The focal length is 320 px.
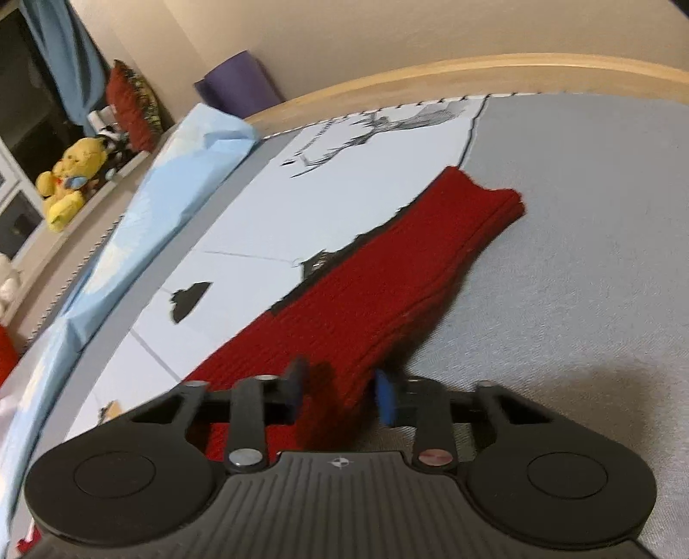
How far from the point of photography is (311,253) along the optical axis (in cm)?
26.5

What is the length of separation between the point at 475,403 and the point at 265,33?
1.132 metres

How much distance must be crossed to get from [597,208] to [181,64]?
51.84 inches

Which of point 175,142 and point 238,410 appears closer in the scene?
point 238,410

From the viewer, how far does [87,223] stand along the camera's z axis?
2.763 feet

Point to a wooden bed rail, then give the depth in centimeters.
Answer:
[431,78], 35.4 centimeters

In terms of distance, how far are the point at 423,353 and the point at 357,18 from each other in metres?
0.882

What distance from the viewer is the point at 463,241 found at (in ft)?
0.597

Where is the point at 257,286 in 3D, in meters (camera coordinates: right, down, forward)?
(-0.072, -0.003, 0.270)

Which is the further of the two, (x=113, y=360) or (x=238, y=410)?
(x=113, y=360)

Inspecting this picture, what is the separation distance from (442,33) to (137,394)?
2.941ft

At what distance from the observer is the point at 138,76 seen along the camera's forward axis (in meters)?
0.791

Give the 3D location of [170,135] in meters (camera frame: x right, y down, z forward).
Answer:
(-0.642, -0.577, 0.985)

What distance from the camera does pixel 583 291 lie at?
136 millimetres

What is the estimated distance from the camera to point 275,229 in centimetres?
32.0

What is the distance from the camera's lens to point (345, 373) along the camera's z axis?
5.37 inches

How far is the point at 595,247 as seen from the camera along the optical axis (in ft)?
0.479

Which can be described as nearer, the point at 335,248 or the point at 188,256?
the point at 335,248
